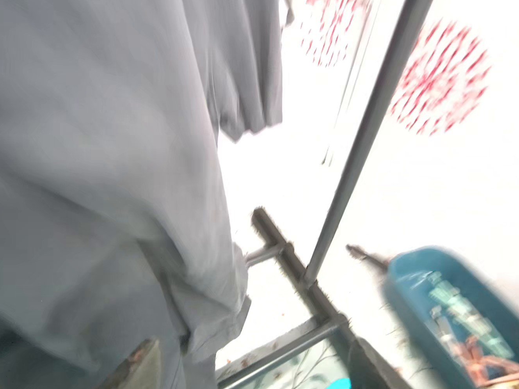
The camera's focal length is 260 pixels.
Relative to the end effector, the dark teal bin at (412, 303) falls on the right.
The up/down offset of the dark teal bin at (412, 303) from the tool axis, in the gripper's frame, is 9.3 inches down.
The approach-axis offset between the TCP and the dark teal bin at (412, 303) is 9.7 inches.
